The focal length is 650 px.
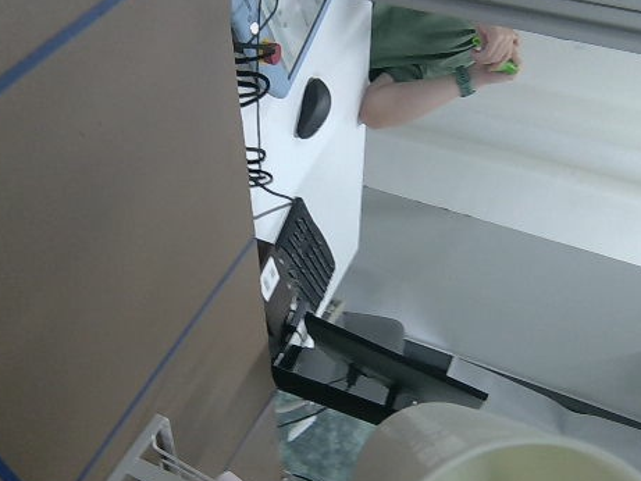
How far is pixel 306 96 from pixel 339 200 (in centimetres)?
31.3

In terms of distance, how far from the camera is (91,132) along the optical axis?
45.9 cm

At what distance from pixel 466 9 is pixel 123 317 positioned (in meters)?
0.37

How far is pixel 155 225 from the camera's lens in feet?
1.83

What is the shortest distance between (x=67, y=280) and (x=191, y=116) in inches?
7.08

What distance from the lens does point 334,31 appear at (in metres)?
1.03

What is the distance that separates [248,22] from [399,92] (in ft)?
1.88

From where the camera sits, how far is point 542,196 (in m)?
2.42

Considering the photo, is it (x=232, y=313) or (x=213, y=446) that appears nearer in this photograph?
(x=232, y=313)

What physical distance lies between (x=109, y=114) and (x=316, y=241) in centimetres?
72.2

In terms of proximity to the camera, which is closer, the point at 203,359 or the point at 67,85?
the point at 67,85

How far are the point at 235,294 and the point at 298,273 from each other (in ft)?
1.32

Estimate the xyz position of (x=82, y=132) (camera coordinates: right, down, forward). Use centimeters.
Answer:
(-16.7, -7.6, 45.2)

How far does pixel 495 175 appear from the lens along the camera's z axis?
8.270 feet

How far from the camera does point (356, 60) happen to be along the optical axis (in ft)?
3.77

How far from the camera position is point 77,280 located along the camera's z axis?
485 mm

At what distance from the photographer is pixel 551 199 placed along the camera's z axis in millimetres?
2409

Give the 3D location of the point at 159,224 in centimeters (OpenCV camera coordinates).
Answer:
(-14.1, -1.4, 56.3)

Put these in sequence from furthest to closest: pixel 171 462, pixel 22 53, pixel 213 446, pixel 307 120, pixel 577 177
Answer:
pixel 577 177 → pixel 307 120 → pixel 213 446 → pixel 171 462 → pixel 22 53

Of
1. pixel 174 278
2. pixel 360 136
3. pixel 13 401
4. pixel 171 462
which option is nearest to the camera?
pixel 13 401

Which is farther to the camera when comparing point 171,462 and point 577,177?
point 577,177

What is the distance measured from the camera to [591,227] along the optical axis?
7.565ft

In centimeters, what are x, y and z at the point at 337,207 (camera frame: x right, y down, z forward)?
(3.2, -6.4, 125.5)
